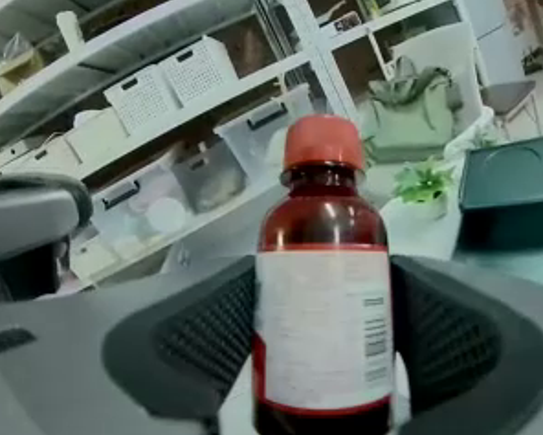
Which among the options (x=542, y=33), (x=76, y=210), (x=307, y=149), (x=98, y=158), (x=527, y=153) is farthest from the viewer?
(x=542, y=33)

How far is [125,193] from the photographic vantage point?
3.432ft

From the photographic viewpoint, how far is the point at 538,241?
0.261 m

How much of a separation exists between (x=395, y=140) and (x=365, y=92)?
92.4 cm

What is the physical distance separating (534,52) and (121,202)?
12.399 feet

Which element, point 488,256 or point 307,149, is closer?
point 307,149

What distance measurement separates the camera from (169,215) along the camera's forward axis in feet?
3.777

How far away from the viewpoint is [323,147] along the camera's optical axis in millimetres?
102

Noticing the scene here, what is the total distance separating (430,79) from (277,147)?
2.275 ft

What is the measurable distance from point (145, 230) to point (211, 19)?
108.5cm

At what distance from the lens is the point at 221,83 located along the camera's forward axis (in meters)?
1.043

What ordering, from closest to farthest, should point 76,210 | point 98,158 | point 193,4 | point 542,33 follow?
point 76,210, point 193,4, point 98,158, point 542,33

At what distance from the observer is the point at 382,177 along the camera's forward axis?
106.3 cm

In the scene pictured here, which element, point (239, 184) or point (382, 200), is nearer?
point (382, 200)

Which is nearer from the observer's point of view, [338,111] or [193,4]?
[193,4]

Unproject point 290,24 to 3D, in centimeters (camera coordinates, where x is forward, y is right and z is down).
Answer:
(142.1, 8.2, -116.4)

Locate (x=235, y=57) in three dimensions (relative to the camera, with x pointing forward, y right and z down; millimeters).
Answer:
(1536, -257, -963)

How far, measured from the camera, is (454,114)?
2.759 ft

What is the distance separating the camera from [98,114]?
3.306 feet

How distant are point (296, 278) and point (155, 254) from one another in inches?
53.93

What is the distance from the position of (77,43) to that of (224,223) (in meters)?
1.039

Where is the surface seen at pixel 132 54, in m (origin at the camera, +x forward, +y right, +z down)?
(1.216, -0.752, -0.771)

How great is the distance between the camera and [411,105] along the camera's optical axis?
963mm
